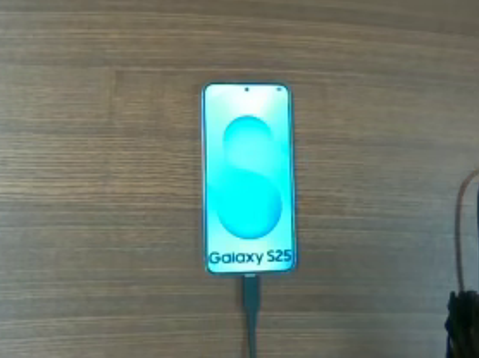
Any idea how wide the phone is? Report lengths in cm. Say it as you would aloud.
Seven centimetres
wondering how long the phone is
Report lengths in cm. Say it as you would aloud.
Fourteen centimetres
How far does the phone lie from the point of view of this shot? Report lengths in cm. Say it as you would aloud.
Forty-four centimetres
